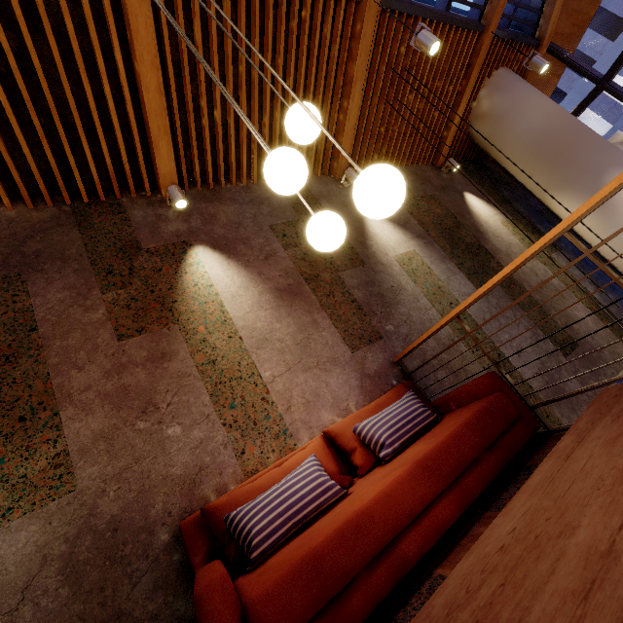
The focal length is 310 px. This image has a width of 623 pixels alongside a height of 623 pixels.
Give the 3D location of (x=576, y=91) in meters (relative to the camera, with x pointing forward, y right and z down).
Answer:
(21.69, 18.47, -15.28)

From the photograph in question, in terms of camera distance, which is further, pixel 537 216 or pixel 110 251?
pixel 537 216

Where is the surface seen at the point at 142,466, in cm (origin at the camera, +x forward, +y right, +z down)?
(231, -125, 115)

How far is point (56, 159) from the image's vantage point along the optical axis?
321 cm

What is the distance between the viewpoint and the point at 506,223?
19.7 ft

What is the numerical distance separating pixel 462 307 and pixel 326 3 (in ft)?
12.8

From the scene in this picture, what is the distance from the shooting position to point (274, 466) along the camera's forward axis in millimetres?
2420

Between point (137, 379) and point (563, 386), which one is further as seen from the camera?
point (563, 386)

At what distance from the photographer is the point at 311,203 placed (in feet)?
15.0

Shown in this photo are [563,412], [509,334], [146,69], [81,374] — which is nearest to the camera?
[81,374]

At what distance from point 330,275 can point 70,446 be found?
294 centimetres

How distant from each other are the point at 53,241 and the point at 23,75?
1433 millimetres

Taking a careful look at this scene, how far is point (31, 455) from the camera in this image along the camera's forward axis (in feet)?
7.09

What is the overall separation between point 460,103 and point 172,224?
5.57 m

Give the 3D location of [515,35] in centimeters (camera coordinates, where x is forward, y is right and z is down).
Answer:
(554, 363, -491)

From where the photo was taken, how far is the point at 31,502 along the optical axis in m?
2.04

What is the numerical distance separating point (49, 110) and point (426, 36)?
3.89 m

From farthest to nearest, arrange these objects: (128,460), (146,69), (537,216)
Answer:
(537,216)
(146,69)
(128,460)

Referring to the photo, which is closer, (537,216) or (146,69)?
(146,69)

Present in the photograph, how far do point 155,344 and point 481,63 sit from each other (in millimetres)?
6814

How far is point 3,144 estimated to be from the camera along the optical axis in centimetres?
280

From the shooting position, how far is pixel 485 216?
5906 mm

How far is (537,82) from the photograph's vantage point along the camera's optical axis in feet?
23.4
